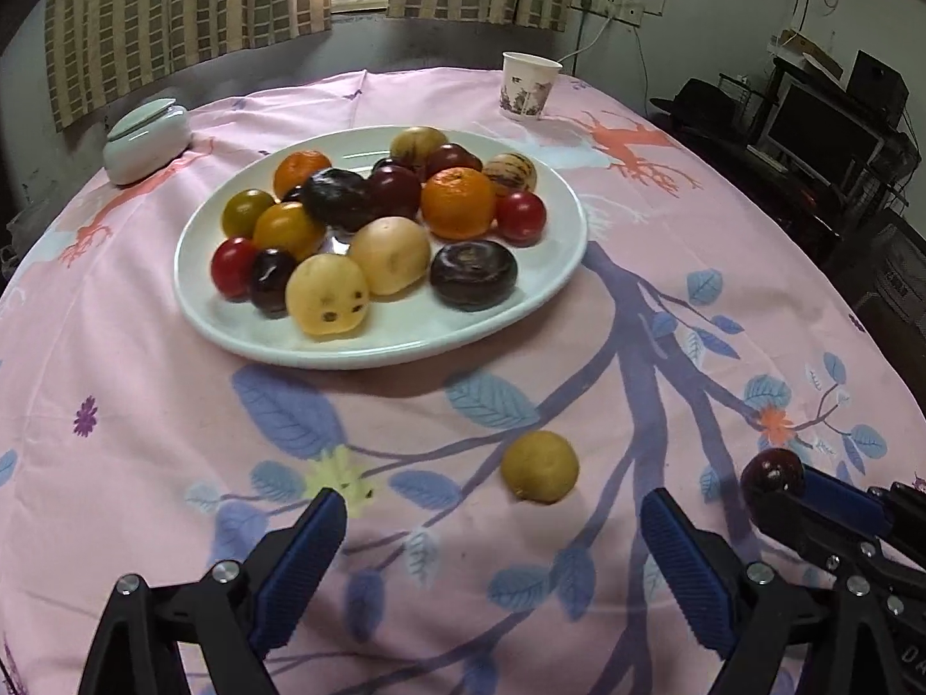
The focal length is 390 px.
If a robot told to pick up whichever of the small yellow-brown fruit at <538, 467> or the dark red plum is on the left grabbed the wrong one, which did it grab?
A) the small yellow-brown fruit B) the dark red plum
B) the dark red plum

Taking horizontal pixel position as a number rising toward the right, does the dark red plum score lower than the small yellow-brown fruit at <538, 467>?
A) yes B) no
B) no

If the lens is focused on the paper cup, should I tell the photographer to turn the focus farther or nearer to sharpen the small yellow-brown fruit at <538, 467>?
A) farther B) nearer
B) nearer

Of the statements the paper cup is nearer or the dark red plum is nearer, regarding closeness to the lens, which one is an error?
A) the paper cup is nearer B) the dark red plum is nearer
A) the paper cup is nearer

Photographed from the same distance, which would take up fewer pixels in the image, the paper cup or the small yellow-brown fruit at <538, 467>?
A) the small yellow-brown fruit B) the paper cup
A) the small yellow-brown fruit

